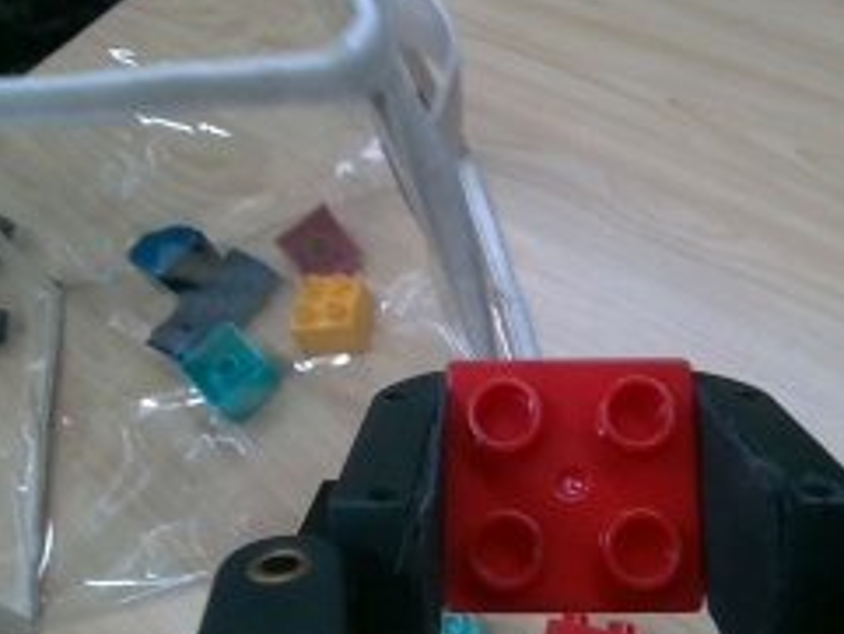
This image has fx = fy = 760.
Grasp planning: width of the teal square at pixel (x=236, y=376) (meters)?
My estimate is 0.039 meters.
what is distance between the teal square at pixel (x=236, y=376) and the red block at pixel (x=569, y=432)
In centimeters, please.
Roughly 27.4 centimeters in a straight line.
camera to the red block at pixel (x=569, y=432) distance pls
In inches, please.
Close to 4.0 inches.
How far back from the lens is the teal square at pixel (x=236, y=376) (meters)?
Around 0.343 meters.
